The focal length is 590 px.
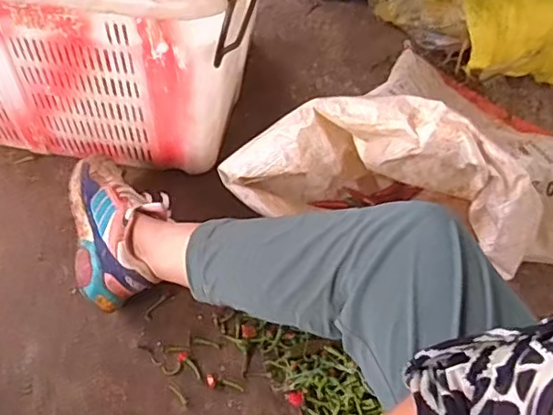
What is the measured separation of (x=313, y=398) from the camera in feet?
2.46

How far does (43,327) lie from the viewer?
2.589 ft

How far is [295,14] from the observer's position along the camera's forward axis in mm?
1249

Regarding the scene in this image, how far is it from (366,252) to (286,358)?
25.4 centimetres

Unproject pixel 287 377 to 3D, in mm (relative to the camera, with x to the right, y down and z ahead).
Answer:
(10, 223, 764)

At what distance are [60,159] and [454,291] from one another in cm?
68.1

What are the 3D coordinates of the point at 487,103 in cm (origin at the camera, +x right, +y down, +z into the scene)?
(36.6, -18.1, 110.2)

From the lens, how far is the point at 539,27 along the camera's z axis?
1.07 meters

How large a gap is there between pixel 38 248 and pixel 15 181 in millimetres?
142

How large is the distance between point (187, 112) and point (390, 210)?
1.199 ft

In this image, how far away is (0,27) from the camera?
0.74 meters

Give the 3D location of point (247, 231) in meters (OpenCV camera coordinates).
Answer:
(-0.038, 0.029, 0.683)

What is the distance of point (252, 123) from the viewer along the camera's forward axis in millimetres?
1063

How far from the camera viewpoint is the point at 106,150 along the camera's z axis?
0.94 metres

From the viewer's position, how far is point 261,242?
2.184 feet

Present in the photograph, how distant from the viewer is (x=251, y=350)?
0.79 m
